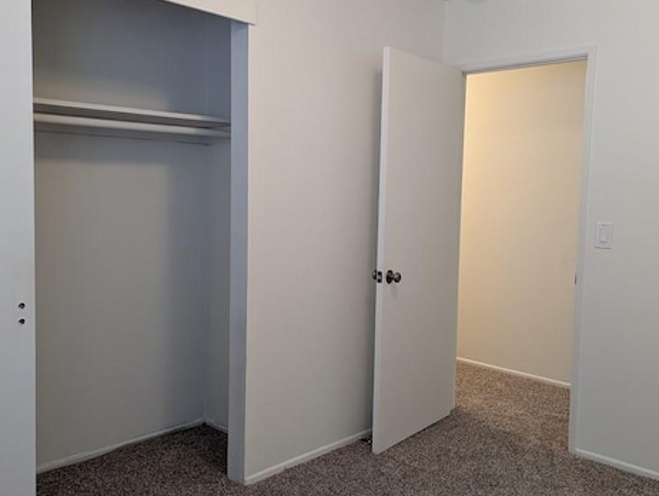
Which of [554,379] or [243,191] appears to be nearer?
[243,191]

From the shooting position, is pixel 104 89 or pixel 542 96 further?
pixel 542 96

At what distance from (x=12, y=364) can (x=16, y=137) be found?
73 centimetres

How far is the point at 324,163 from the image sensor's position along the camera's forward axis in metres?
3.20

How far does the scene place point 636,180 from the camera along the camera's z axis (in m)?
3.12

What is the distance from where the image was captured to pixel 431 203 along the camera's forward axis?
3.59 metres

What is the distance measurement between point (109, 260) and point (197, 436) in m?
1.03

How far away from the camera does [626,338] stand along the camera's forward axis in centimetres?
318

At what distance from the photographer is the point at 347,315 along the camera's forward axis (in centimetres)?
342

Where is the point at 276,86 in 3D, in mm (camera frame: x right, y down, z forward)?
(-232, -702, 2932)

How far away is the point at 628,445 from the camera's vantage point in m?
3.21

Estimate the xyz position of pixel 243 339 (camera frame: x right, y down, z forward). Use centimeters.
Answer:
(-37, 40, 293)

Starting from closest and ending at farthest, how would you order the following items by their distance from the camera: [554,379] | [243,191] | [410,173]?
[243,191] < [410,173] < [554,379]

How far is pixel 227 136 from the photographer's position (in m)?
3.39

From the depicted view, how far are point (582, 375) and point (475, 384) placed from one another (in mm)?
1277

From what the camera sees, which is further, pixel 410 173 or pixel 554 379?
pixel 554 379

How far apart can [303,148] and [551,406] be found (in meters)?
2.28

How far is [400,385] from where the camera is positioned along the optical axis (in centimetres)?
346

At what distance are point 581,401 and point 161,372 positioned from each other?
7.01 ft

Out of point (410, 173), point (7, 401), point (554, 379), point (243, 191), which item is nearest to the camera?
point (7, 401)

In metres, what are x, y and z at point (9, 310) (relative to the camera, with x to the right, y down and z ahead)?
(-1.03, 0.20, 2.18)

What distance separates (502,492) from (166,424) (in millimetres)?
1736

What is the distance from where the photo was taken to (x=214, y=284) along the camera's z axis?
3.64 metres
